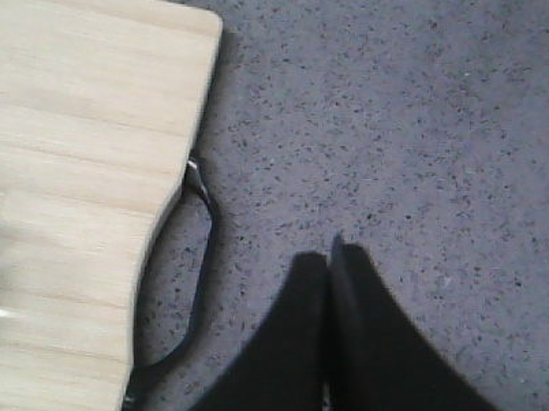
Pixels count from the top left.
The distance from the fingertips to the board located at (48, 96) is 232 mm.
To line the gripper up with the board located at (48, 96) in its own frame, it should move 126 mm to the left and 28 mm down.
